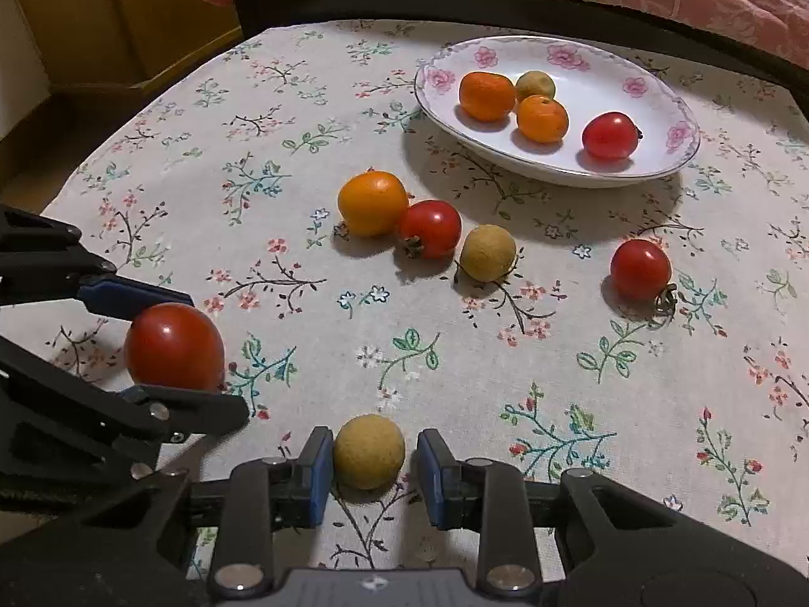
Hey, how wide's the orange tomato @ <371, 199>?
3.2 cm.
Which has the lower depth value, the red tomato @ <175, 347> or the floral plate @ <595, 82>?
The red tomato.
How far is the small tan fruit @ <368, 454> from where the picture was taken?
13.6 cm.
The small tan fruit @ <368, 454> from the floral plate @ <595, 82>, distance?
31.4 cm.
